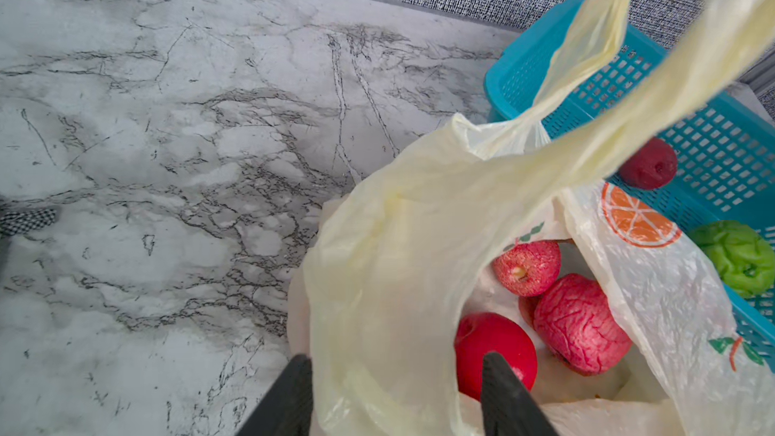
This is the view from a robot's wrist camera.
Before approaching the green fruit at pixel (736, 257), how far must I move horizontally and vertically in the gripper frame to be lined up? 13.6 in right, 5.9 in down.
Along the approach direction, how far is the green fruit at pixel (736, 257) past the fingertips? 8.6 in.
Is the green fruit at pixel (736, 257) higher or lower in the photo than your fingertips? Higher.
